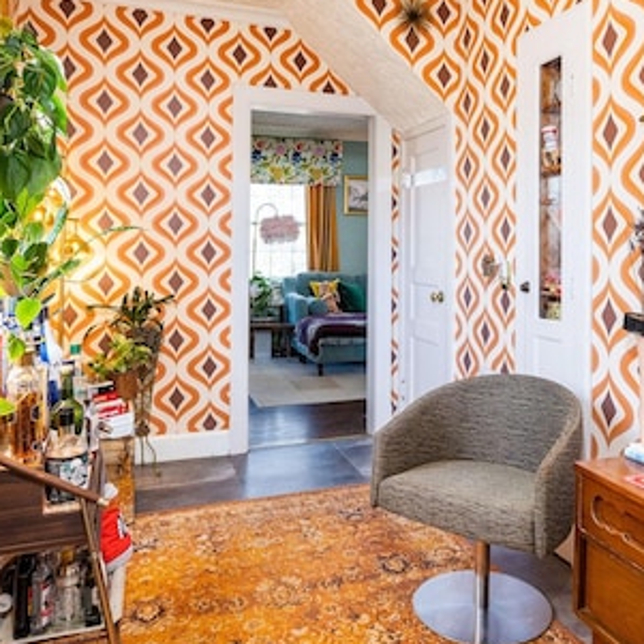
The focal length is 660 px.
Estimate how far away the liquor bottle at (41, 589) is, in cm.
194.7
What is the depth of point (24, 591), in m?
1.944
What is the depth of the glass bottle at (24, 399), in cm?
179.6
